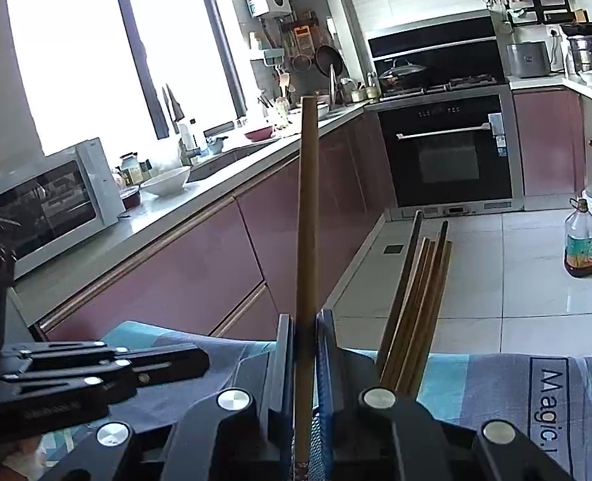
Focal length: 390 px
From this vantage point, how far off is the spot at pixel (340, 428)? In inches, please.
2.9
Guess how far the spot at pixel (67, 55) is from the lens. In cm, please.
130.5
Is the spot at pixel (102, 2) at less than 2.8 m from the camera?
yes
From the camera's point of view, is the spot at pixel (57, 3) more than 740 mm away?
yes
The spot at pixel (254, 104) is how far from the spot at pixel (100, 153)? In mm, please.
1483
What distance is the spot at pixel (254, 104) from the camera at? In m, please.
2.308
